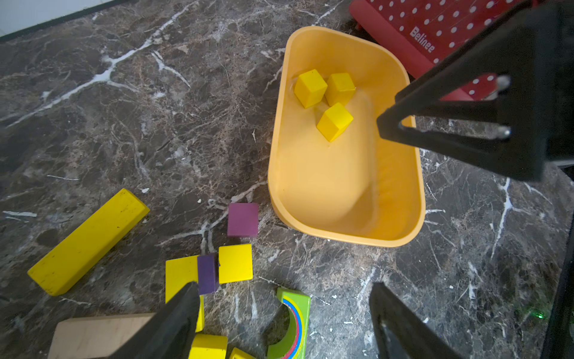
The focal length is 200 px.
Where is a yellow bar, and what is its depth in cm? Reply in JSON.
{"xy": [78, 252], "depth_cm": 17.6}
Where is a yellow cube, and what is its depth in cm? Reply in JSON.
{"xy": [311, 85], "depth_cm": 26.7}
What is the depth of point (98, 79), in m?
0.24
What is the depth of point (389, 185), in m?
0.25
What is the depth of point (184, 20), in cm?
29.9
